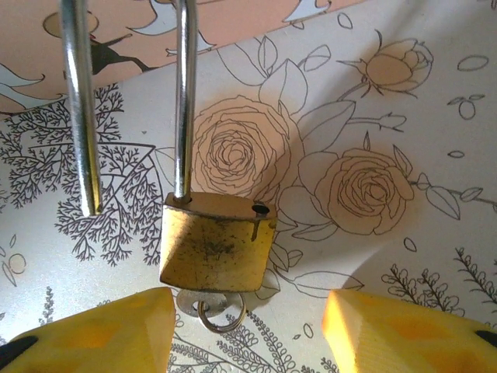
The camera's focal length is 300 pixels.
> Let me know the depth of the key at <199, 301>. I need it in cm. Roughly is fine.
10 cm from the camera.
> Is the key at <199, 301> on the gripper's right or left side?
The key at <199, 301>? left.
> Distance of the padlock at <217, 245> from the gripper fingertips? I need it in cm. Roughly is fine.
3 cm in a straight line.
